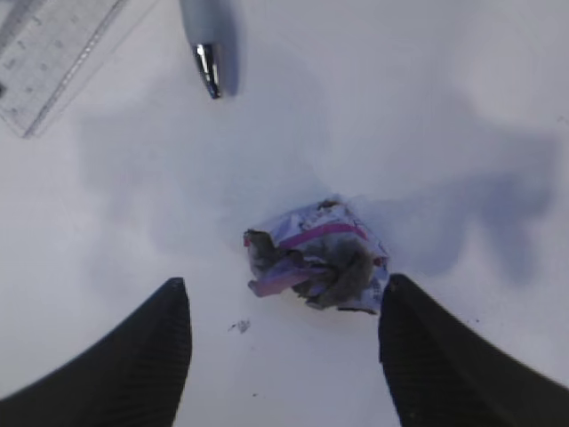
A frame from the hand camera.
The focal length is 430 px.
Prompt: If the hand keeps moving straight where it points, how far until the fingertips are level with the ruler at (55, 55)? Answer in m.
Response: Roughly 0.053m.

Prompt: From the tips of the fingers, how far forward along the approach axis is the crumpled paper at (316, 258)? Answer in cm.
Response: Roughly 0.8cm.

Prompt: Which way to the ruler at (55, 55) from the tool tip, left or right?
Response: Left.

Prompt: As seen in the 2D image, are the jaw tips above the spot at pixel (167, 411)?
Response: Yes.

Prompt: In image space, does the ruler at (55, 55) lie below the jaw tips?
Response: No.

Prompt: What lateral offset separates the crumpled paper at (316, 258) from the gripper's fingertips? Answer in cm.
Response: 1.0cm to the right.

